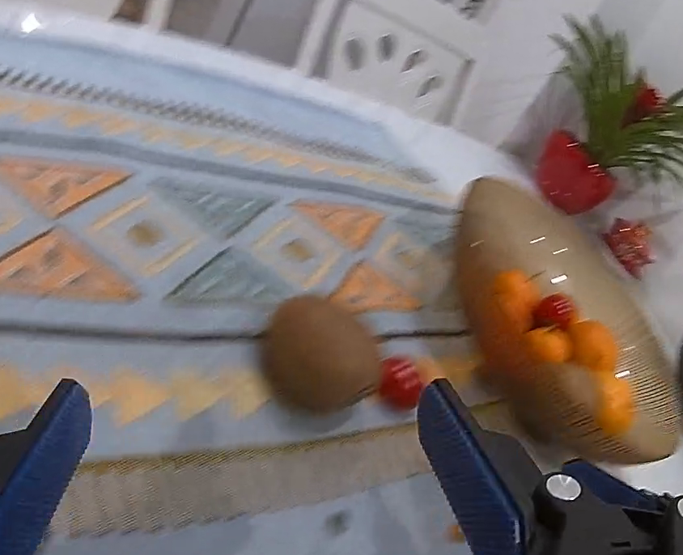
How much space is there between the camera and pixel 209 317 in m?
0.245

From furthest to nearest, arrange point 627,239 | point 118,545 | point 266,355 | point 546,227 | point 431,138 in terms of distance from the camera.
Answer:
point 627,239 > point 431,138 > point 546,227 > point 266,355 > point 118,545

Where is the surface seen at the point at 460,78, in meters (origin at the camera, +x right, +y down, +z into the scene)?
(0.228, -0.358, 0.851)

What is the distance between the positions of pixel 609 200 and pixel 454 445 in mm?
971

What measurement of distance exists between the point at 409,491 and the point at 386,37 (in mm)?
691

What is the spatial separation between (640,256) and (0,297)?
89.7cm

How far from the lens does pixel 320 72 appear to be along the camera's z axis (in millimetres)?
703

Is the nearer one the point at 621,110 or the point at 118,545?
the point at 118,545

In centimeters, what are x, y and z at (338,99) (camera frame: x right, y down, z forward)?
(0.1, -22.2, 59.9)

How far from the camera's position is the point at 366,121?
0.581 meters

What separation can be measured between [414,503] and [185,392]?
0.424ft

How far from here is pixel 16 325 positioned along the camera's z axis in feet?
0.586

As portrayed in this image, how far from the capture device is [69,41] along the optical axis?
0.362 m

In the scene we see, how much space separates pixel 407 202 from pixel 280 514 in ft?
1.024

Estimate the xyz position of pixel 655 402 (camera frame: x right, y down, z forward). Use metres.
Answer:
(0.286, 0.111, 0.374)

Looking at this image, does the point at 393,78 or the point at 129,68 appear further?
the point at 393,78

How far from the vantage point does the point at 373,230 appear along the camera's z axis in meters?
0.381

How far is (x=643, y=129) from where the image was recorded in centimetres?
70.0

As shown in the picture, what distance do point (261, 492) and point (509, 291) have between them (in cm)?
26.5

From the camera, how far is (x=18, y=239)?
0.668ft

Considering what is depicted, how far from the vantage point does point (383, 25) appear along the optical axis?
2.329 feet

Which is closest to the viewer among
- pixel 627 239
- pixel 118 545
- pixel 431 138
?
pixel 118 545

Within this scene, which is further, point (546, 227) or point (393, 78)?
point (393, 78)
